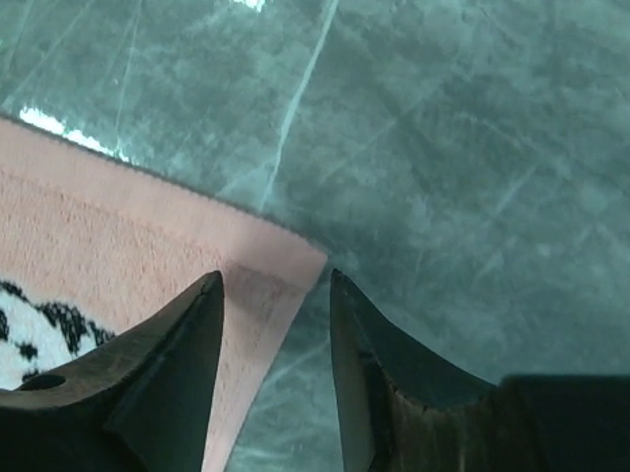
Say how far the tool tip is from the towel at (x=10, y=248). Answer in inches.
3.2
